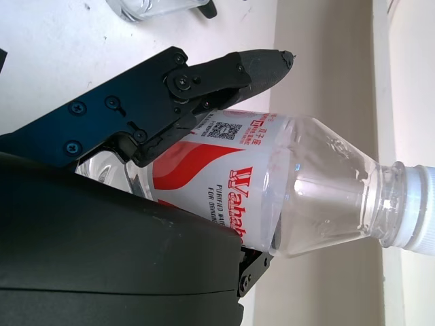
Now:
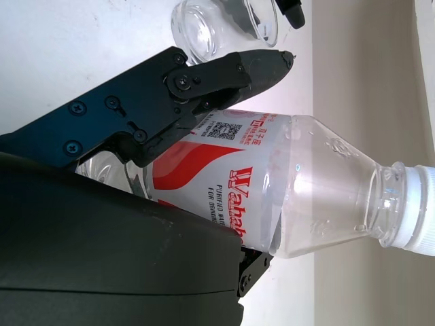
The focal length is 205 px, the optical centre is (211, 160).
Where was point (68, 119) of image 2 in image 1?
on the gripper
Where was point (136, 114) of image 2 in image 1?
on the gripper
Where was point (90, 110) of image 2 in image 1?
on the gripper
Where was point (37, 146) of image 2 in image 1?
on the gripper
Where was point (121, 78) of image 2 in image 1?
on the gripper
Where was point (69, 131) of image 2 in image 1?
on the gripper
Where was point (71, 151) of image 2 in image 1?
on the gripper
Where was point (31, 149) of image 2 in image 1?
on the gripper
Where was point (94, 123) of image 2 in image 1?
on the gripper
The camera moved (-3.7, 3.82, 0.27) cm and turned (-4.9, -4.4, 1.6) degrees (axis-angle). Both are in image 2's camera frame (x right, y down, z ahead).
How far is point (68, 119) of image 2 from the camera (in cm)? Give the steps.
Match in image 1: it moves with the camera, so can't triangulate
Depth by eye ≈ 5.9 cm
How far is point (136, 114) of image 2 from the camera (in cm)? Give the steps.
Match in image 1: it moves with the camera, so can't triangulate
Depth by eye ≈ 6.7 cm
